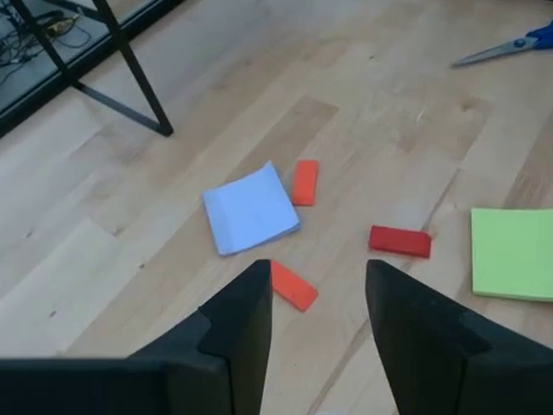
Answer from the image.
Input: In three-dimensional space, how far apart are the surface at (130, 280) and the surface at (232, 207) (centimeters)? Answer in JSON.
Output: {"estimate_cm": 11.1}
Input: In three-dimensional space, how far apart are the surface at (462, 83) and the surface at (131, 321) (centimeters)? Answer in JSON.
Output: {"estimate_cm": 40.5}
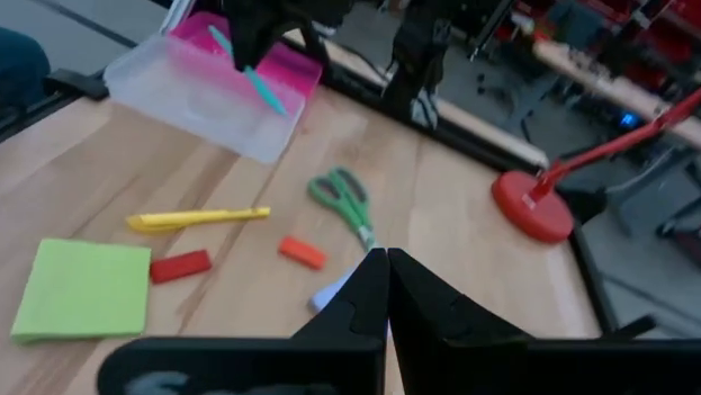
Input: In three-dimensional space, how far apart are the surface at (245, 47) and the surface at (308, 214) (centimeters)? Answer in JSON.
Output: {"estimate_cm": 18.9}
Input: In three-dimensional space, how far apart are the surface at (162, 101) and the surface at (476, 286) (centimeters)? Answer in JSON.
Output: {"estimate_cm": 45.4}
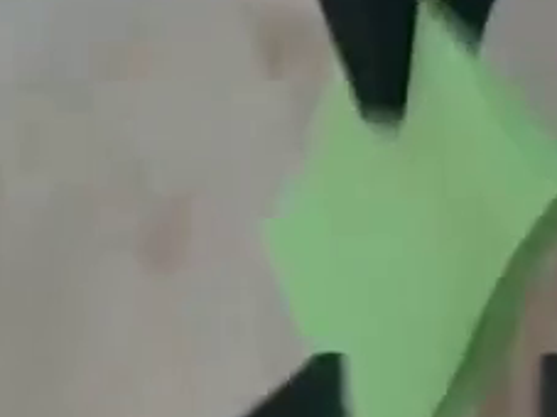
Input: In three-dimensional space, how far apart are the surface at (447, 72) and the surface at (435, 23) (centimeters)? Answer in JSON.
Output: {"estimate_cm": 0.9}
Input: In three-dimensional space, how far apart are the surface at (285, 401) and the surface at (126, 207) (centimeters)? Answer in JSON.
Output: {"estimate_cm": 18.0}
